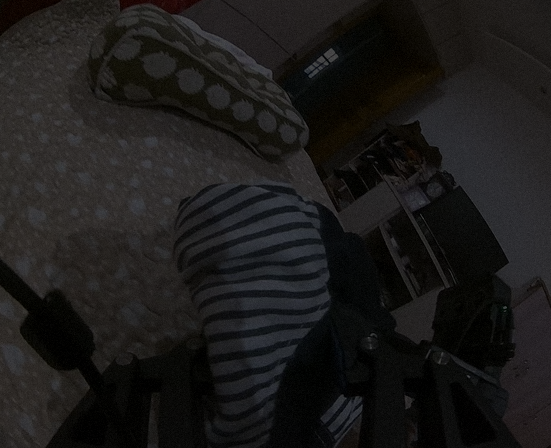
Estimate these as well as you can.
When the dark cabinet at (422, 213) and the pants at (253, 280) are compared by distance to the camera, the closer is the pants.
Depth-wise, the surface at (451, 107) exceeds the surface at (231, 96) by 152.1 centimeters.
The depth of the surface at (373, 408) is 5.0 centimeters.
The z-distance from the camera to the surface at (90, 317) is 10.8 centimeters.
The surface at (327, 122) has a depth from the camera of 276.5 centimeters.
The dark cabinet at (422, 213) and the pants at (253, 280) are 202.9 centimeters apart.
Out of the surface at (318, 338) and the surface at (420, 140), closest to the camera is the surface at (318, 338).
